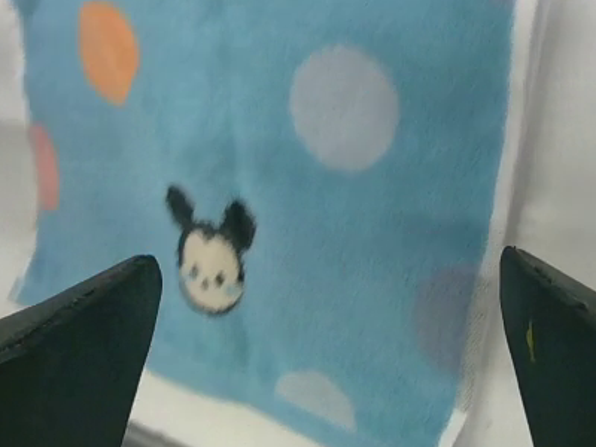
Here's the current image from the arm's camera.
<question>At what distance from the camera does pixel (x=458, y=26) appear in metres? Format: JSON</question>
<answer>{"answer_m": 0.193}</answer>
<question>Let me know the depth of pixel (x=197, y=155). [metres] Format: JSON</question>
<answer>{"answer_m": 0.273}</answer>
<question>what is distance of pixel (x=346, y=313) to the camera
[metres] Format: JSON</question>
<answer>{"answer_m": 0.252}</answer>
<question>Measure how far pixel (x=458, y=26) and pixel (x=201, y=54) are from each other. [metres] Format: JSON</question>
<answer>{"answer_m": 0.115}</answer>
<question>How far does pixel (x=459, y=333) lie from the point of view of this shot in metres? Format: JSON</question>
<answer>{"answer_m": 0.225}</answer>
